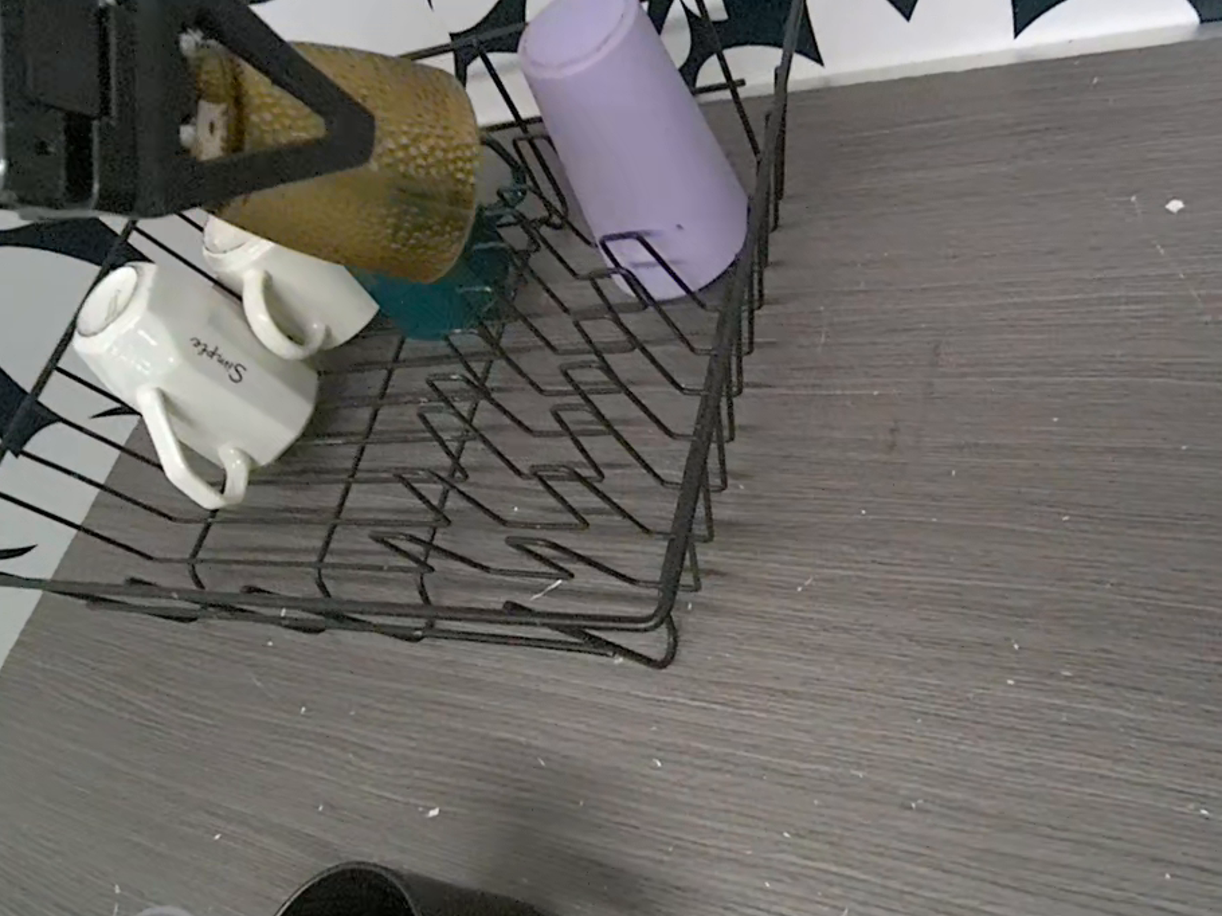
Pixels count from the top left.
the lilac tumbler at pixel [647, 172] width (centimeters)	7.1
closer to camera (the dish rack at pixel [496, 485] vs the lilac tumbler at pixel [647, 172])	lilac tumbler
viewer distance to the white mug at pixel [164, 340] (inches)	19.2
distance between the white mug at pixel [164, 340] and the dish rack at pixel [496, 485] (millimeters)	188
